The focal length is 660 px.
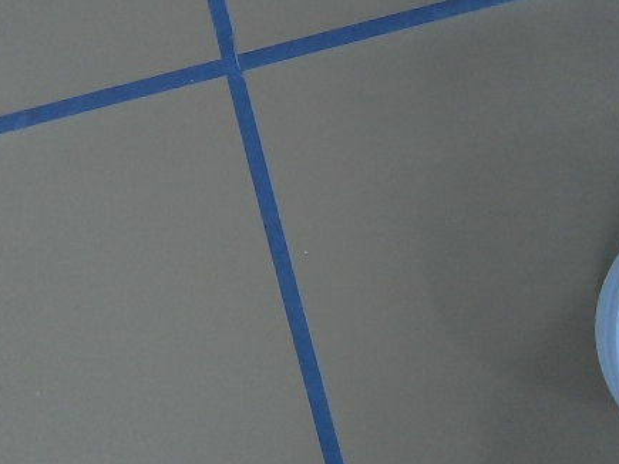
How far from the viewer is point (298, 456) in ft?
1.21

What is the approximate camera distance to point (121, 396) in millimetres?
365

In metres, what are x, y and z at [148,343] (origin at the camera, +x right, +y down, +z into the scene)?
(-0.090, 0.063, 0.366)

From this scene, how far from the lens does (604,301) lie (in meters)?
0.34

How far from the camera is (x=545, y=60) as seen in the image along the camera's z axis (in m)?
0.38

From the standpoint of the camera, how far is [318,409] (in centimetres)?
37.0

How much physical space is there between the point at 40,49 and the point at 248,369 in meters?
0.22

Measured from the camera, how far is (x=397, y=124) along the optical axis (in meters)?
0.38

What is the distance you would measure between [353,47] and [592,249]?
0.574ft

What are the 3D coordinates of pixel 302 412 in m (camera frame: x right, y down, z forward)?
(-0.004, 0.100, 0.370)

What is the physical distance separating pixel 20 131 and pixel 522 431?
32.7 cm

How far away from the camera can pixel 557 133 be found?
381 millimetres

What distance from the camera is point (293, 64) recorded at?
1.228 feet

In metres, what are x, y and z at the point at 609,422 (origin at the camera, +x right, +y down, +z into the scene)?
(0.165, 0.105, 0.379)

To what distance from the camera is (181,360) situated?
0.37 metres

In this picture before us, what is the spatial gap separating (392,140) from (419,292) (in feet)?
0.28

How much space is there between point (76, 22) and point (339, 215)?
0.19m

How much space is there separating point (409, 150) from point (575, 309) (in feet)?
0.42
